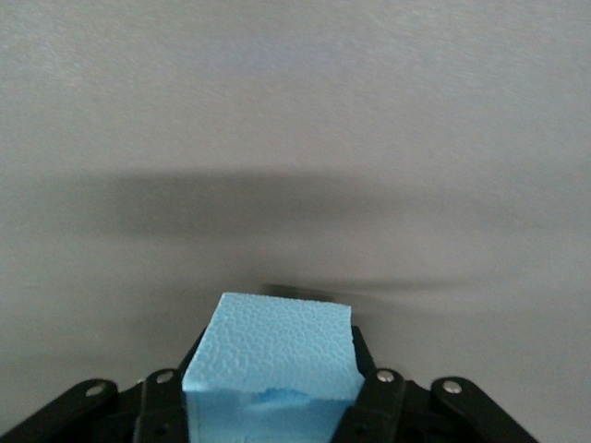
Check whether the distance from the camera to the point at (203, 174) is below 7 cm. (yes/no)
No.
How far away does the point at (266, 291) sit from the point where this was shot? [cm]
About 17.6 cm.
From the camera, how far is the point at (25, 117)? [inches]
About 6.3 in.
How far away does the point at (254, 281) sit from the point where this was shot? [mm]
About 175 mm.
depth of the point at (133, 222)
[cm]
About 17.1 cm.
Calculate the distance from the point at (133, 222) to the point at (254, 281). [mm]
About 65 mm.
